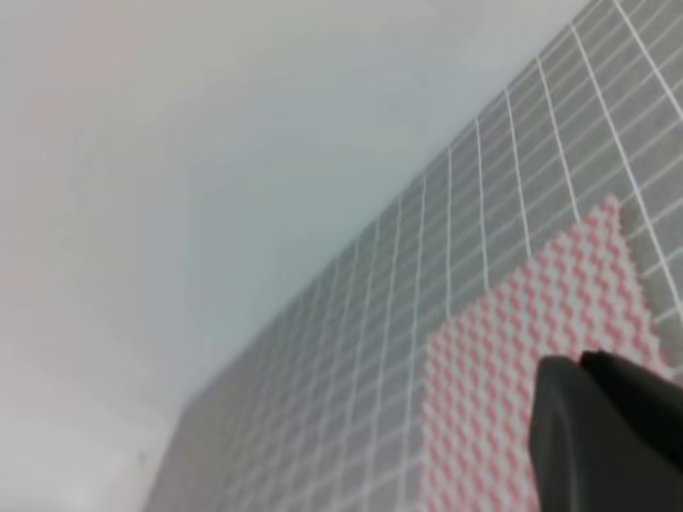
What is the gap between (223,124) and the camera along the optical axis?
0.802m

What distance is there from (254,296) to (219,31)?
402 mm

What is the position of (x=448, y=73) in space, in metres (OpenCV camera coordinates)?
(0.133, -0.226, 0.728)

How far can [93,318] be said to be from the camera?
1.049 meters

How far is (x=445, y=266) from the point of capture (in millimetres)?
620

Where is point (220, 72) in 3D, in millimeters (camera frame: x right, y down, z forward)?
(-127, -236, 757)

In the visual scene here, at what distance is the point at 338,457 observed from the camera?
0.595 metres

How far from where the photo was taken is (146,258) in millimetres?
958

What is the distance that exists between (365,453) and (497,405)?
15.8cm

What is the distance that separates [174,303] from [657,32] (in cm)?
74.6

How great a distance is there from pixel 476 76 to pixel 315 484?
1.537ft

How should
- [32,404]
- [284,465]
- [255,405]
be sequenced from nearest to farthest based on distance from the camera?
[284,465] → [255,405] → [32,404]

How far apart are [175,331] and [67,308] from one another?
17.0cm

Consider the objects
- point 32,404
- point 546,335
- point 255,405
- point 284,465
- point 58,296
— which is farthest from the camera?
point 32,404

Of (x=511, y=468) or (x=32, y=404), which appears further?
(x=32, y=404)

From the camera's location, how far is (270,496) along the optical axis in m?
0.679

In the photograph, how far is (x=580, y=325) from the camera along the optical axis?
415mm

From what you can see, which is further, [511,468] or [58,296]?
[58,296]

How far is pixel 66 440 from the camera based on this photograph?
1.294 meters

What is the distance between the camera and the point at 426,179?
2.568 ft

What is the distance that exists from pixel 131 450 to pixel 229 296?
0.494m

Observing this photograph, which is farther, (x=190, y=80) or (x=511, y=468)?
(x=190, y=80)

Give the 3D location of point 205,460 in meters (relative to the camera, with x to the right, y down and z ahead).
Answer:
(-0.179, 0.267, 0.941)
